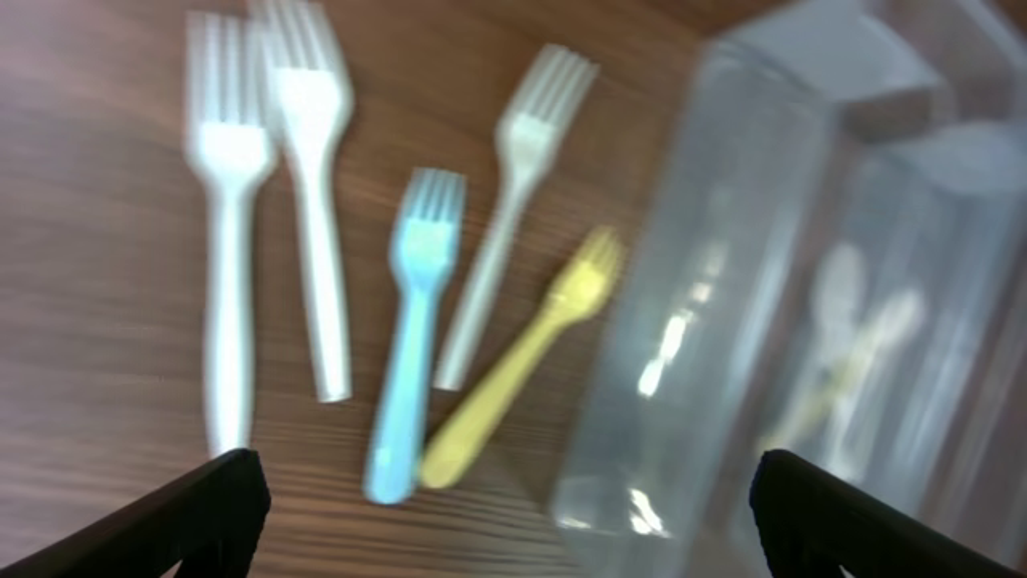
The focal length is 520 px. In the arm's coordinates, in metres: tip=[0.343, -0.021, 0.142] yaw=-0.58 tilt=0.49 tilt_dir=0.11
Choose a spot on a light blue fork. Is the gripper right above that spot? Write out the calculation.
Light blue fork: at (426, 235)
Spot straight below the gripper: (381, 316)
Offset right in the picture ≈ 0.019 m
Offset up in the picture ≈ 0.038 m
Picture right, in the arm's axes = (cos(yaw), sin(yaw)) = (cos(-0.58), sin(-0.58)) = (0.836, -0.548)
Picture up, in the arm's axes = (-sin(yaw), cos(yaw)) = (0.548, 0.836)
Move = offset right × picture right + offset up × picture up = 0.019 × (0.836, -0.548) + 0.038 × (0.548, 0.836) = (0.037, 0.021) m
New position = tip + move = (0.343, -0.021) + (0.037, 0.021) = (0.380, 0.000) m
Distance to move = √(0.037² + 0.021²) = 0.043 m
Lined up (within 0.02 m)? 0.043 ≥ 0.02, so no
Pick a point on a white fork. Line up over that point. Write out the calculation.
White fork: at (230, 151)
Spot straight below the gripper: (381, 316)
Offset right in the picture ≈ -0.057 m
Offset up in the picture ≈ 0.070 m
Picture right, in the arm's axes = (cos(yaw), sin(yaw)) = (cos(-0.58), sin(-0.58)) = (0.836, -0.548)
Picture up, in the arm's axes = (-sin(yaw), cos(yaw)) = (0.548, 0.836)
Move = offset right × picture right + offset up × picture up = -0.057 × (0.836, -0.548) + 0.070 × (0.548, 0.836) = (-0.009, 0.090) m
New position = tip + move = (0.343, -0.021) + (-0.009, 0.090) = (0.334, 0.069) m
Distance to move = √((-0.009)² + 0.090²) = 0.090 m
Lined up already (within 0.02 m)? 0.090 ≥ 0.02, so no
